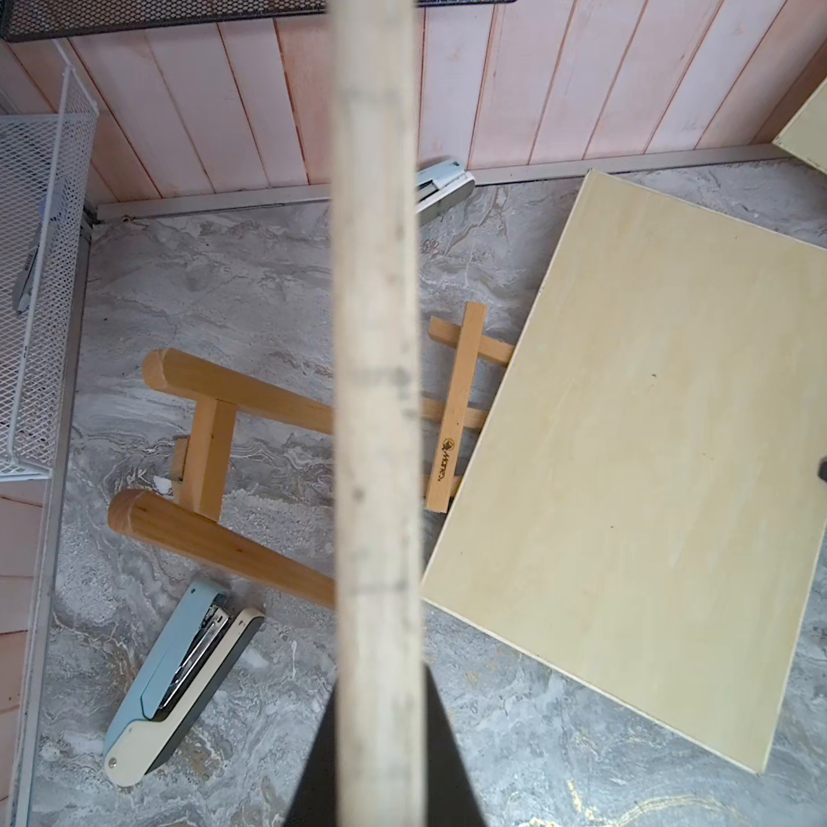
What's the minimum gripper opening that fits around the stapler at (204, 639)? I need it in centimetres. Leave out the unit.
6
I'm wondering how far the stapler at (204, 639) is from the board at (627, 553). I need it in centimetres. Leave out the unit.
36
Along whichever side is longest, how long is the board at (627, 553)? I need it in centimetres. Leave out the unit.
44
